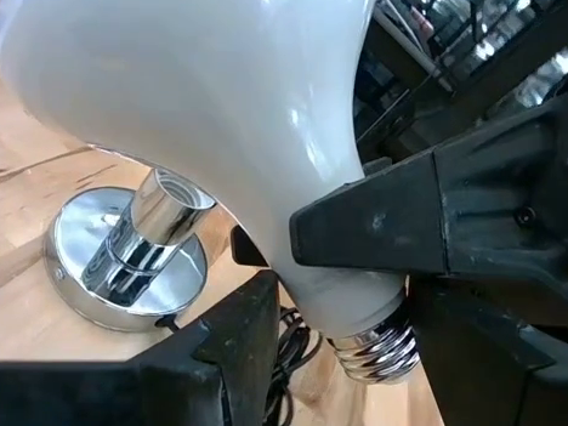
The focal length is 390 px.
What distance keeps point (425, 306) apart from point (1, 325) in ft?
0.643

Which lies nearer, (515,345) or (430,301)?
(515,345)

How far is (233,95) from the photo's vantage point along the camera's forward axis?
0.094 meters

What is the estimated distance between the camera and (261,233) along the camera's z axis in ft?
0.357

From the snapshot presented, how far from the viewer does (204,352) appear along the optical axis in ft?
0.198

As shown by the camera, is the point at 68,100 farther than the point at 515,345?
Yes

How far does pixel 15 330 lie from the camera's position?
19.0 centimetres

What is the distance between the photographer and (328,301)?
100 mm

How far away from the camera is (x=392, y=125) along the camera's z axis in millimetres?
487

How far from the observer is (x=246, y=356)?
0.068m

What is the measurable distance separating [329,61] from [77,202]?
0.202 metres

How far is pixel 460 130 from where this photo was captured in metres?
0.453

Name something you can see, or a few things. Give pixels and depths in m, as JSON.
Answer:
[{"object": "socket", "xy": [125, 256], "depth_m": 0.229}, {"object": "lightbulb", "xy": [198, 128], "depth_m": 0.099}]

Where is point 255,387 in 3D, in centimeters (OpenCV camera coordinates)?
(-0.5, 3.4, 7.5)

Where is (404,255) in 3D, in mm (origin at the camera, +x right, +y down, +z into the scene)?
(28, 10, 89)

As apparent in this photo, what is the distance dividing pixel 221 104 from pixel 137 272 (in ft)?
0.537

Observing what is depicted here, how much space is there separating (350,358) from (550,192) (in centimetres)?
6.4

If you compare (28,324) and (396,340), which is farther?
(28,324)
